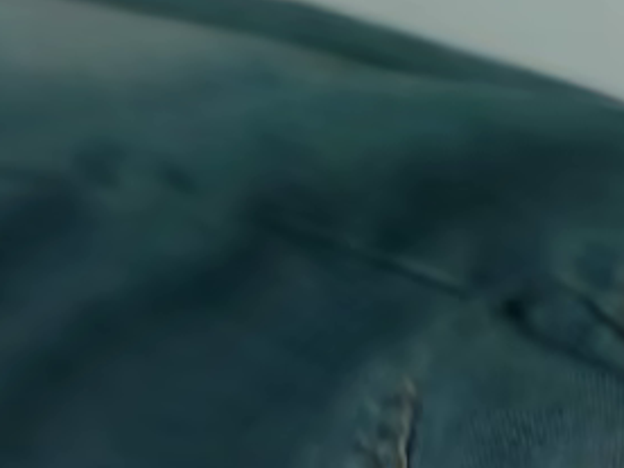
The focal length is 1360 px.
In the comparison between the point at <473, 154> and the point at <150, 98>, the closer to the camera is the point at <473, 154>.
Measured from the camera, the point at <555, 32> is 365 mm away.
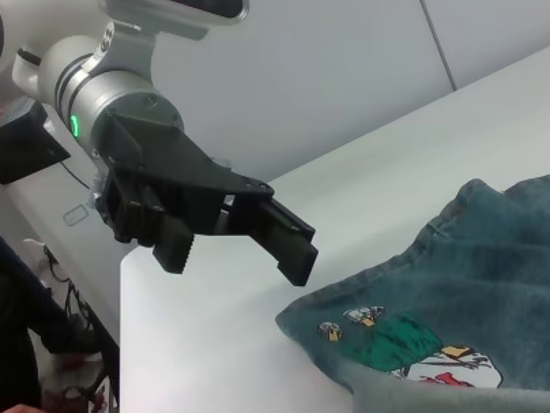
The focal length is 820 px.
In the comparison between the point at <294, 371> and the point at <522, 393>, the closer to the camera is the point at <522, 393>.
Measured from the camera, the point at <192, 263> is 744 mm away.
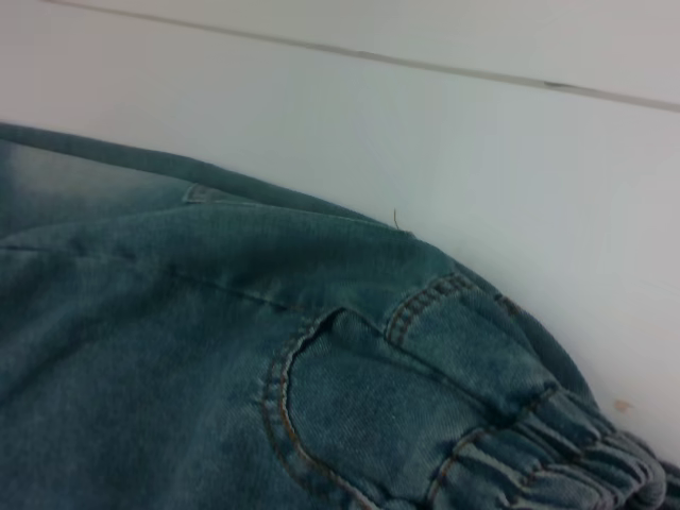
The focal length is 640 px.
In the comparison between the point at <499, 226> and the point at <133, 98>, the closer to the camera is the point at <499, 226>.
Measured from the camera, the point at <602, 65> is 325 mm away.
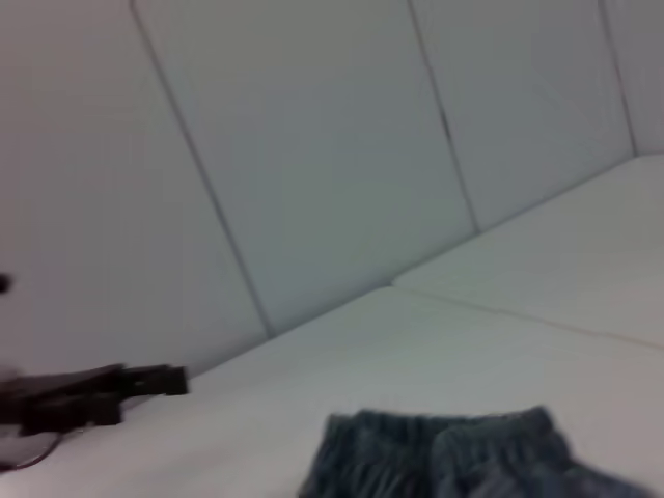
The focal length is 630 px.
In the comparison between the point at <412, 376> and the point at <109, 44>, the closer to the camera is the point at <412, 376>.
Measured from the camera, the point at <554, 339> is 617 mm away.
